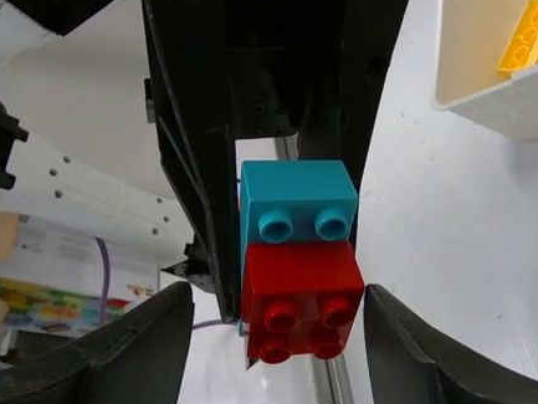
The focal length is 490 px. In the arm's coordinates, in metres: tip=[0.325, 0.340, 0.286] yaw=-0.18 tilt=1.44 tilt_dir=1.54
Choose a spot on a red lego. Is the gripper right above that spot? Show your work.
Red lego: pixel (302, 286)
Going straight down, the gripper lands at: (276, 292)
Gap right in the picture ≈ 0.018 m
Gap up in the picture ≈ -0.005 m
Picture right, in the arm's axes = (cos(yaw), sin(yaw)) = (cos(-0.18), sin(-0.18)) = (0.984, -0.179)
Picture up, in the arm's axes = (-sin(yaw), cos(yaw)) = (0.179, 0.984)
Move = gap right * picture right + gap up * picture up = 0.018 * (0.984, -0.179) + (-0.005) * (0.179, 0.984) = (0.017, -0.008) m
Target = tip + move = (0.325, 0.340) + (0.017, -0.008) = (0.342, 0.332) m
Length of the move = sqrt(0.017^2 + (-0.008)^2) = 0.019 m
Lined up (within 0.02 m)? 0.019 < 0.02, so yes
